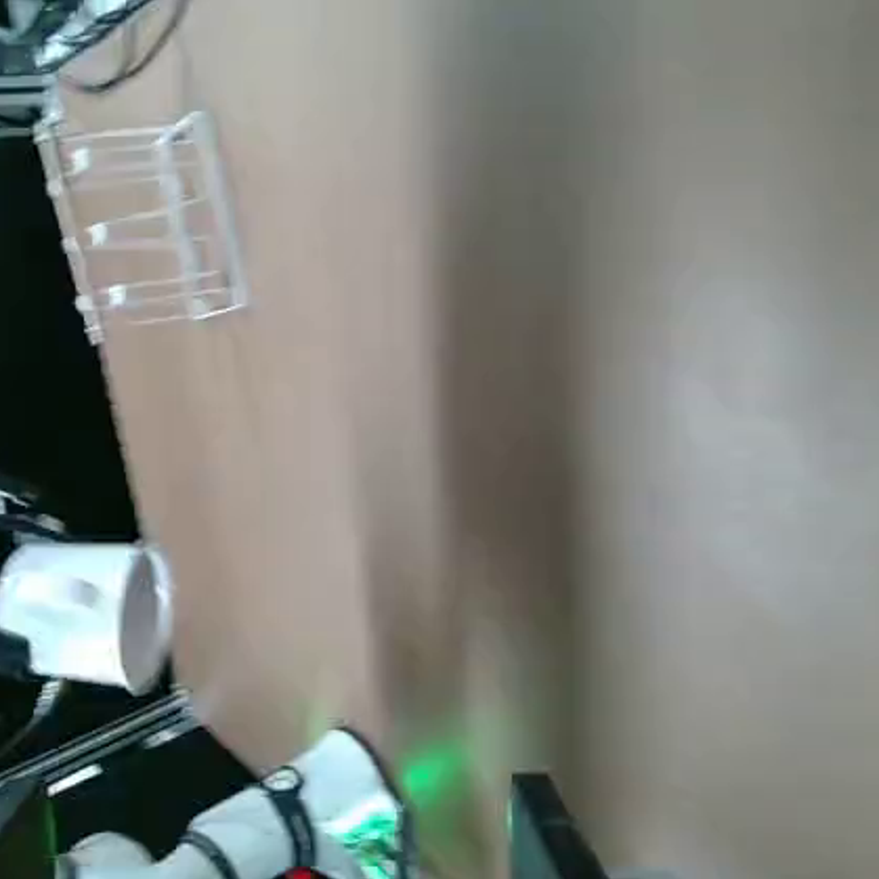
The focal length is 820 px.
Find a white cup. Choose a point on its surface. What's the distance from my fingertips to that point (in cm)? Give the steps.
Where the fingertips would meet: pixel (285, 785), depth ≈ 15.6 cm
White cup: pixel (91, 603), depth ≈ 36.0 cm
Forward = object depth − fingertip depth = 36.0 − 15.6 = 20.4 cm
Right of the fingertips ≈ -9.7 cm
Down from the fingertips ≈ -0.9 cm
Total distance = √(forward² + right² + down²) = √(20.4² + (-9.7)² + (-0.9)²) = 22.6 cm
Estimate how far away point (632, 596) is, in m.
0.632
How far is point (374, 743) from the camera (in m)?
1.041
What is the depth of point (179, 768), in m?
1.513
